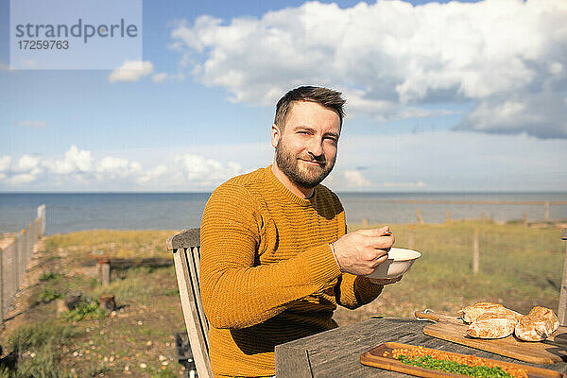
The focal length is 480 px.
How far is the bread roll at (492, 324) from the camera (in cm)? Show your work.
Edge pixels: (468, 326), (515, 326)
Physical span ~ 17.0 cm
Apparent span = 515 - 468 = 47 px
Distance = focal length * physical span / apparent span = 480 * 17.0 / 47 = 173.6 cm
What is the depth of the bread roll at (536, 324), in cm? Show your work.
Edge pixels: (515, 325), (559, 325)
Physical span ~ 15.5 cm
Apparent span = 559 - 515 = 44 px
Distance = focal length * physical span / apparent span = 480 * 15.5 / 44 = 169.1 cm
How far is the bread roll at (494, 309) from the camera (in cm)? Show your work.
Edge pixels: (462, 320), (520, 313)
Physical span ~ 23.3 cm
Apparent span = sqrt((520 - 462)**2 + (320 - 313)**2) = 58 px
Distance = focal length * physical span / apparent span = 480 * 23.3 / 58 = 192.8 cm
